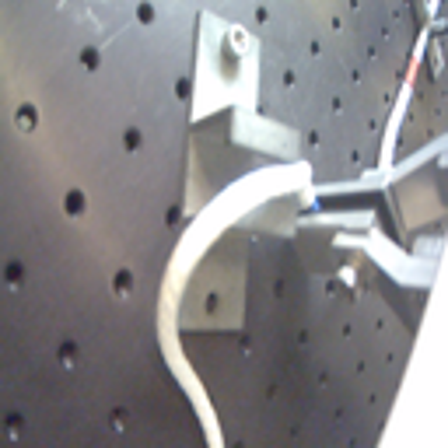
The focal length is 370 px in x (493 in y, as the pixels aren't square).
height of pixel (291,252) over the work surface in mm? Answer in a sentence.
It's 0mm up.
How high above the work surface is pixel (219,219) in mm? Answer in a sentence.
It's 29mm up.
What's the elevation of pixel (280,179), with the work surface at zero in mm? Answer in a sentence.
It's 36mm up.
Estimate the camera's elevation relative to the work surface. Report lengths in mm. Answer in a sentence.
The camera is at 111mm.
